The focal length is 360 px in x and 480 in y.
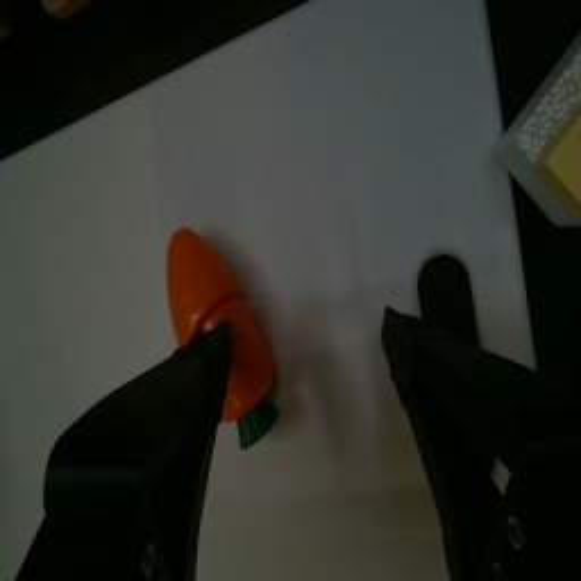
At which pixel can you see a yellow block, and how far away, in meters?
[568, 164], 0.116 meters

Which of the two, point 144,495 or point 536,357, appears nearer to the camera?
point 144,495

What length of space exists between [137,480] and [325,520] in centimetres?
13.7

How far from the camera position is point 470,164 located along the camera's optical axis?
0.147m

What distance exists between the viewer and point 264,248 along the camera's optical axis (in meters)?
0.176

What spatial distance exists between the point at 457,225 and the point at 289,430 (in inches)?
4.26

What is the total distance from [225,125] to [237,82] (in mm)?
16

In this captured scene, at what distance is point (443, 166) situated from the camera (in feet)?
0.491

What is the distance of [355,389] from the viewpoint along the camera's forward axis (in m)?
0.171

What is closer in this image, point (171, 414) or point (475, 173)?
point (171, 414)

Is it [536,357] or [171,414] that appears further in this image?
[536,357]

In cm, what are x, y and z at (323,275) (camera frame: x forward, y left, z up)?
(16.9, -1.6, 0.6)

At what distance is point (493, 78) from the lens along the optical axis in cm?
14.2

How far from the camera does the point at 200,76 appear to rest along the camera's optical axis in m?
0.177

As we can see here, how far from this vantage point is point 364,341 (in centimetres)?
16.7

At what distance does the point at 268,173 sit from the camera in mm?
172

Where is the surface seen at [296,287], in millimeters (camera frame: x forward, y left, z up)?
(174, -3, 2)

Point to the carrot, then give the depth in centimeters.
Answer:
(209, 302), 15.6 centimeters

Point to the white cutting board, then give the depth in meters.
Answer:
(343, 205), 0.163 meters

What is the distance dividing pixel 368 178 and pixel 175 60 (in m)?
0.108
